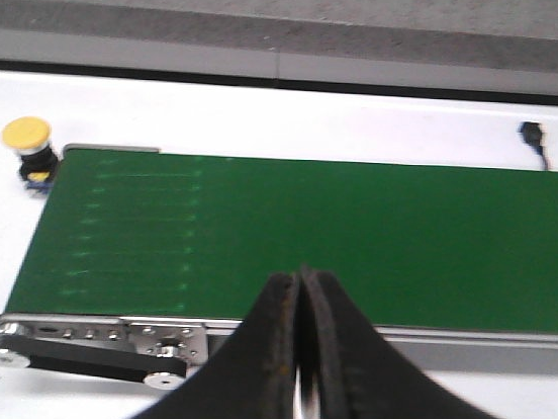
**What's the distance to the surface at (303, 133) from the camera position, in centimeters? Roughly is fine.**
54

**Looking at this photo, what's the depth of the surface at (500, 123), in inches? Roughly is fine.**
22

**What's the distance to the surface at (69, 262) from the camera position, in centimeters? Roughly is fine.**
35

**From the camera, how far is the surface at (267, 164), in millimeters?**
414

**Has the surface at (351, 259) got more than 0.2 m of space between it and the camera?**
Yes.

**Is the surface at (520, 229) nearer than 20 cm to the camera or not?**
No.

